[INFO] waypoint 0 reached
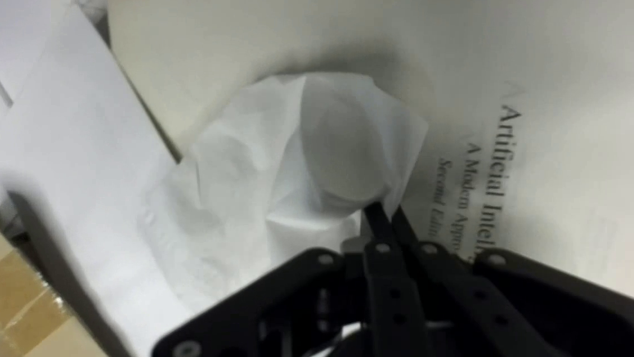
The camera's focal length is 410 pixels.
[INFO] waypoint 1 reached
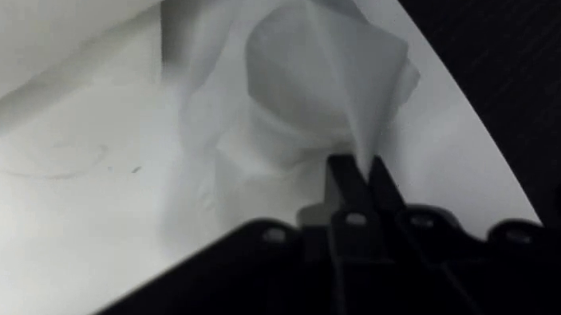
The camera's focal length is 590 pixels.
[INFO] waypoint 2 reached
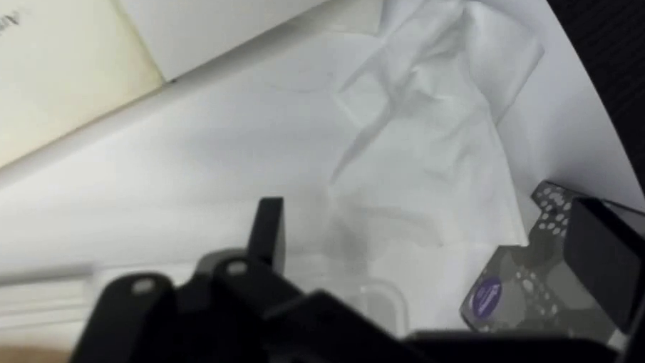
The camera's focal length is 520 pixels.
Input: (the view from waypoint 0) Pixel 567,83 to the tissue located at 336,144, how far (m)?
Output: 0.089 meters
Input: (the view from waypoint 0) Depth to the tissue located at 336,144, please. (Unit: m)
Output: 0.166 meters
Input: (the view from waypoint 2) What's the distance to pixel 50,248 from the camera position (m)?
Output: 0.327 meters
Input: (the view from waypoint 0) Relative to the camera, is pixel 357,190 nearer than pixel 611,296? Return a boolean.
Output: false
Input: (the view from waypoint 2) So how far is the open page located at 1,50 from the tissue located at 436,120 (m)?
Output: 0.259 meters
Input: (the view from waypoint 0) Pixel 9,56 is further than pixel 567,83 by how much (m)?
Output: 0.084 meters
